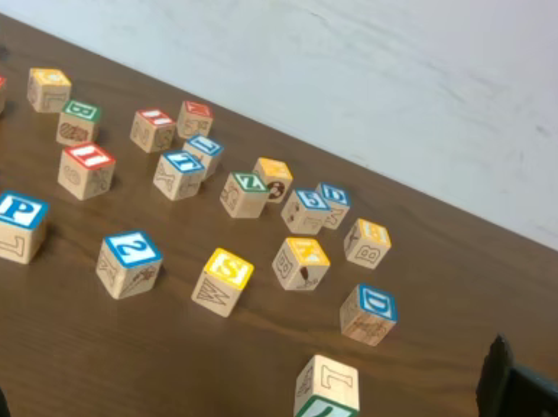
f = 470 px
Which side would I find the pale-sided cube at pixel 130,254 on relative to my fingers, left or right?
Left
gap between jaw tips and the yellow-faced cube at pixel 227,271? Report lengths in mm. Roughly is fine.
225mm
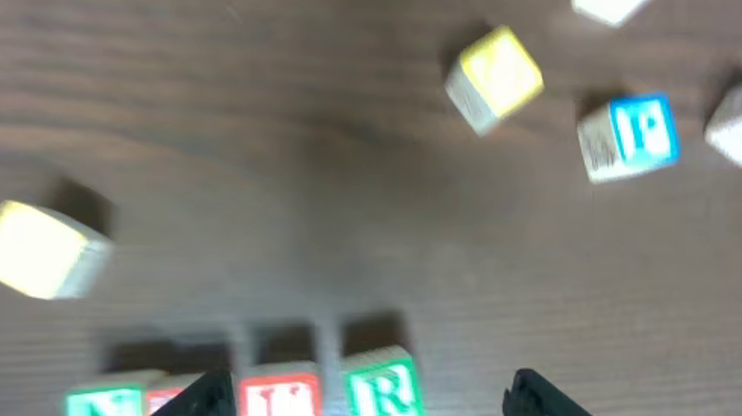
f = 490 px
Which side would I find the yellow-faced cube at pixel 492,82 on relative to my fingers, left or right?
Right
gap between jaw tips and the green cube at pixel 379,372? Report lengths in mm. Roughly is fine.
112mm
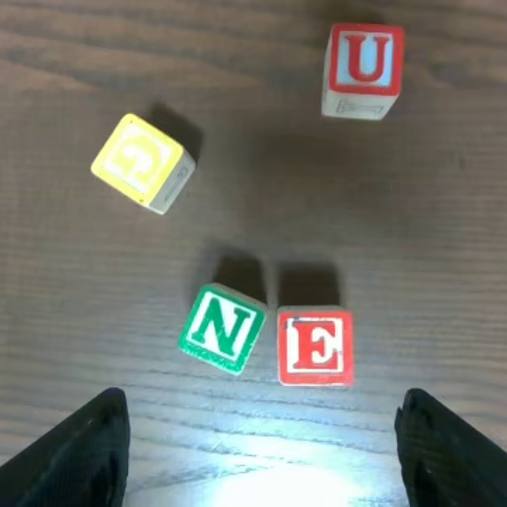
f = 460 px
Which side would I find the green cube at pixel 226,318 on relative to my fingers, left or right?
Left
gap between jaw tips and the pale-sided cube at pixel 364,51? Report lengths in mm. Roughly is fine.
157mm
